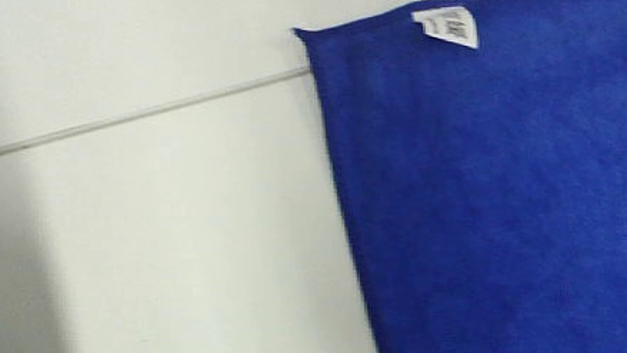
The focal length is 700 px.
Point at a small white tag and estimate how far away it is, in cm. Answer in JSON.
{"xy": [450, 23], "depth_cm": 34.7}
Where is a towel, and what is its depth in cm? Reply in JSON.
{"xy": [567, 192], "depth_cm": 33.6}
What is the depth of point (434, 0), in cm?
34.9
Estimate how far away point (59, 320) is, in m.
0.337
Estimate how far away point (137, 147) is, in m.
0.346
